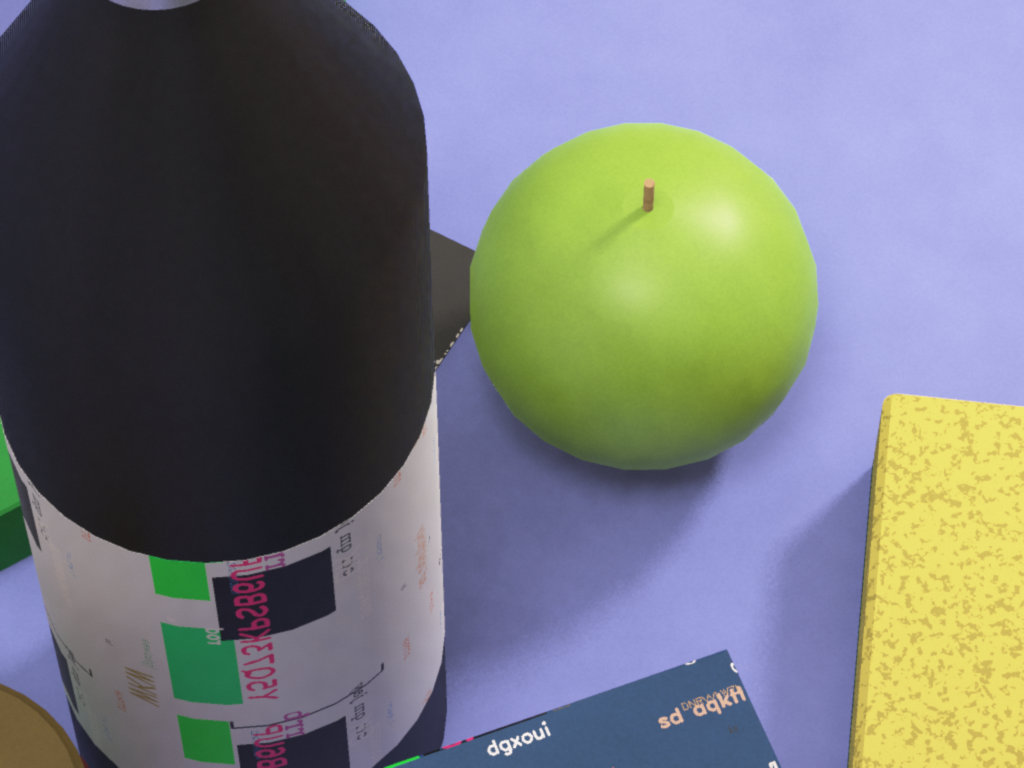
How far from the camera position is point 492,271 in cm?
86.9

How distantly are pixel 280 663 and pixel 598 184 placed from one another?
6.28 inches

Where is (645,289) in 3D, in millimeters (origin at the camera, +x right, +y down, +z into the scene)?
(31, -22, 849)

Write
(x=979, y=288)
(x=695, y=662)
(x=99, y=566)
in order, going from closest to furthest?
(x=695, y=662) < (x=99, y=566) < (x=979, y=288)

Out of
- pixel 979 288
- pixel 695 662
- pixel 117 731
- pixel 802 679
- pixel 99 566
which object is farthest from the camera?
pixel 979 288

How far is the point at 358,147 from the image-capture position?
2.147ft

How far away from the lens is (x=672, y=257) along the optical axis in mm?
851

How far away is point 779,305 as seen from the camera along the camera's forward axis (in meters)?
0.861

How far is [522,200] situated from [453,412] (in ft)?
0.233

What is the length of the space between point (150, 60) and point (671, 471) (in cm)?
31.1

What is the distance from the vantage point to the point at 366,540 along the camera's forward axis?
2.420 ft

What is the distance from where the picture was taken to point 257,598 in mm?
734

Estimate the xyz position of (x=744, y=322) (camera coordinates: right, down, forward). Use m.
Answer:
(0.054, -0.014, 0.855)

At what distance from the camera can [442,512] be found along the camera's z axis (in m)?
0.903

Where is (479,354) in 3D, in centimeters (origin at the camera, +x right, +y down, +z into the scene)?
(-0.8, -0.7, 88.5)

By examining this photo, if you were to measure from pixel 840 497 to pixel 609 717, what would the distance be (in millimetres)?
274

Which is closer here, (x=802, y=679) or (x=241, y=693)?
(x=241, y=693)

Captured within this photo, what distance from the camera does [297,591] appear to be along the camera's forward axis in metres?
0.737

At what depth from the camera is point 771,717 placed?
0.874 m

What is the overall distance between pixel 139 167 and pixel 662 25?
1.194 ft

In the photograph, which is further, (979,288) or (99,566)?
(979,288)

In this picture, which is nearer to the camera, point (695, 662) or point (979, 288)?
point (695, 662)

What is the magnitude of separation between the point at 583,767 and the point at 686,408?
0.233 m
